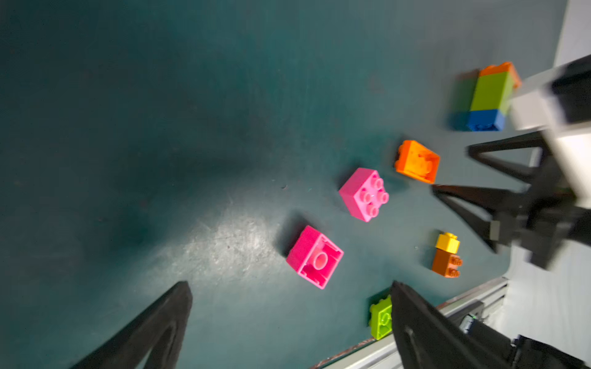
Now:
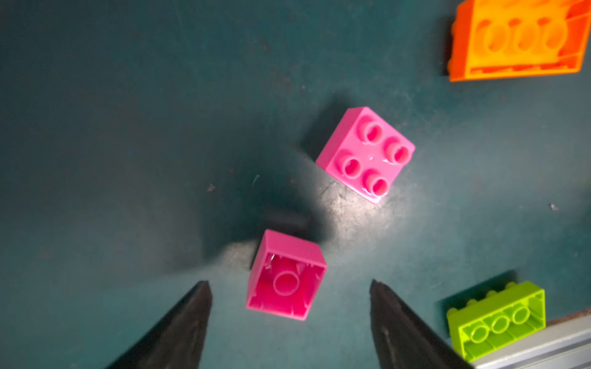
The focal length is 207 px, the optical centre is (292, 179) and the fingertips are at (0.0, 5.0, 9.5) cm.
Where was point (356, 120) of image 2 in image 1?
[371, 175]
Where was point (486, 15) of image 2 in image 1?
[412, 149]
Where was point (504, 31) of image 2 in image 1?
[416, 158]
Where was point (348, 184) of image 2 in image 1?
[361, 206]
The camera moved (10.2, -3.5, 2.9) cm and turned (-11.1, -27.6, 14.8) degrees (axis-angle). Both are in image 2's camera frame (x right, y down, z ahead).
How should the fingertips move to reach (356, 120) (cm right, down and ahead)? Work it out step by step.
Same point in image 1: (371, 175)
Lens distortion: small
With the camera's turn undone = (371, 175) rotated by (11.1, 27.6, -14.8) degrees = (520, 77)
Shift in x = 520 - 356 = 164 px
Pixels from centre = 520 - 292 = 228 px
Depth = (focal length · move right - pixels from centre · move ahead) / shift = (207 · 10.2 - 228 · 2.9) / 164 = (2111.4 - 661.2) / 164 = 1450.2 / 164 = 8.8 cm
Right of the camera = (x - centre x) · depth / focal length = (356 - 292) · 8.8 / 207 = 2.7 cm
Down from the camera = (y - centre y) · depth / focal length = (120 - 179) · 8.8 / 207 = -2.5 cm
Offset = (right, down, depth) - fingertips = (2.7, -2.5, 8.8) - (0.0, 5.0, 9.5) = (2.7, -7.5, -0.7) cm
Between the fingers? no
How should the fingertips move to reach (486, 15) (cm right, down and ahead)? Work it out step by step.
Same point in image 1: (412, 149)
Lens distortion: small
With the camera's turn undone = (412, 149) rotated by (11.1, 27.6, -14.8) degrees = (611, 0)
Shift in x = 611 - 486 = 125 px
Pixels from centre = 611 - 292 = 319 px
Depth = (focal length · move right - pixels from centre · move ahead) / shift = (207 · 10.2 - 319 · 2.9) / 125 = (2111.4 - 925.1) / 125 = 1186.3 / 125 = 9.5 cm
Right of the camera ≈ 9.0 cm
Down from the camera ≈ -7.1 cm
Offset = (right, down, depth) - fingertips = (9.0, -7.1, 9.5) - (0.0, 5.0, 9.5) = (9.0, -12.1, 0.0) cm
Between the fingers? no
